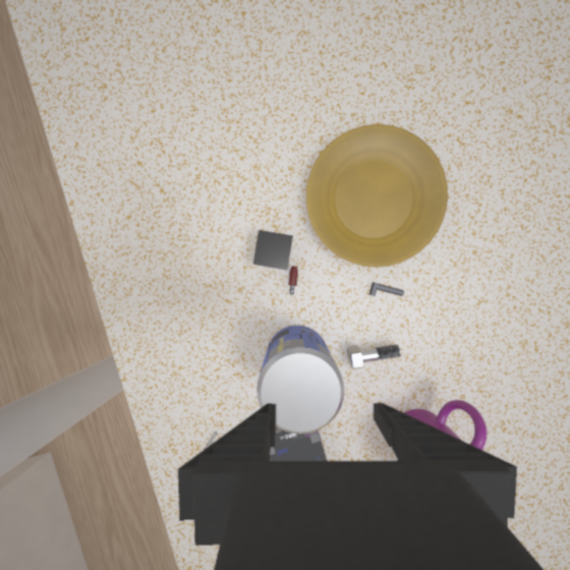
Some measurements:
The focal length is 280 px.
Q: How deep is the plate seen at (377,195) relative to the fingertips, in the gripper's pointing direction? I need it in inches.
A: 7.8
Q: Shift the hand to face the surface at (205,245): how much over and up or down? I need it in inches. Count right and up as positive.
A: [-4.5, 3.8]
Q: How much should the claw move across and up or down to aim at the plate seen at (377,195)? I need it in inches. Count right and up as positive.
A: [3.4, 6.1]
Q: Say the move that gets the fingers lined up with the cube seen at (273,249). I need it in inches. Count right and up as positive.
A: [-1.3, 3.5]
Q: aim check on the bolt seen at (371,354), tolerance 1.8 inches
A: No
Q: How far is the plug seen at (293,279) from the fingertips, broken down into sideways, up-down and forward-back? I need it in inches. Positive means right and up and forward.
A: [-0.4, 2.2, 7.5]
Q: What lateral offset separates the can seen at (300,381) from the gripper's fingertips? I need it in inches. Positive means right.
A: -0.3
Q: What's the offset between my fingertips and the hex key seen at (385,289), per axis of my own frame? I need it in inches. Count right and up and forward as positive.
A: [3.8, 1.8, 7.6]
